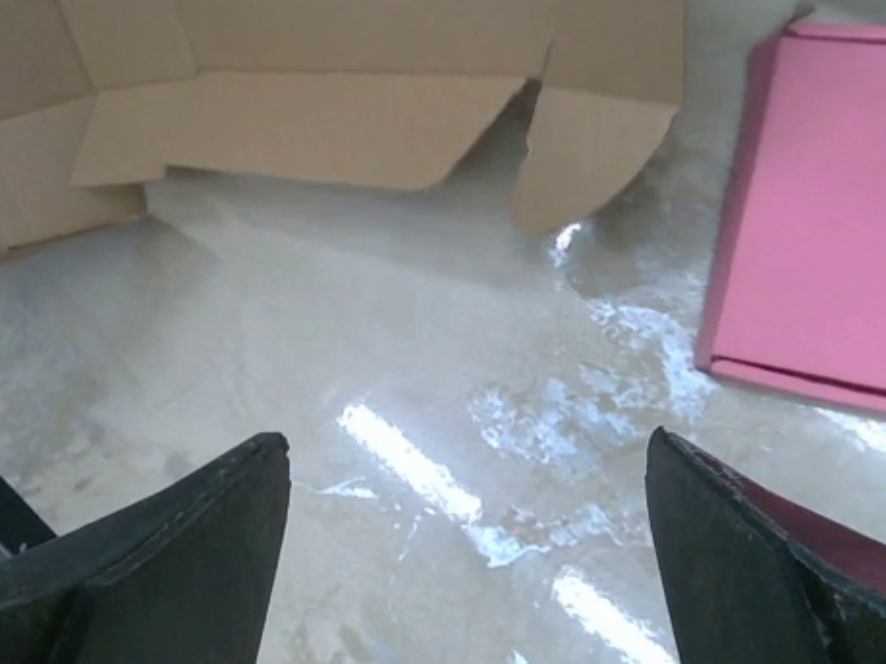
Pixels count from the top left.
Looking down the gripper's axis, the fingertips are behind the pink block at (883, 141) by 5.3 in.
The lateral offset of the paper box at (329, 31) from the gripper fingertips is 2.2 in to the left.
For the fingertips to be even with the paper box at (329, 31), the arm must advance 8.2 in.
The lateral correction needed for the pink block at (883, 141) is to the right.
